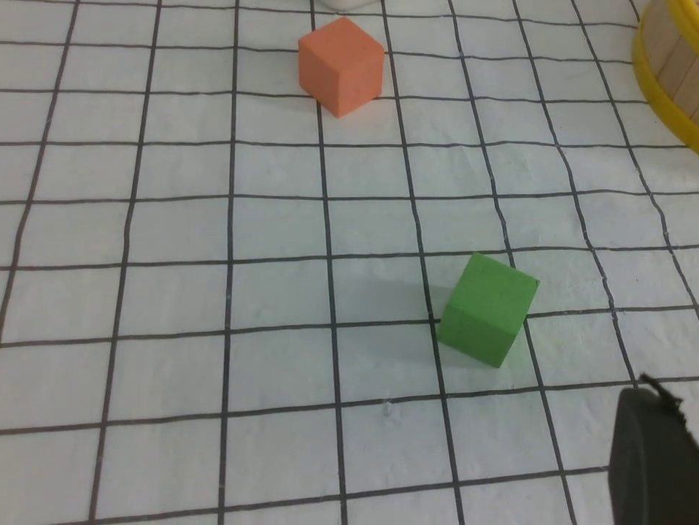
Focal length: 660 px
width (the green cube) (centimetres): 3
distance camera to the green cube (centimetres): 29
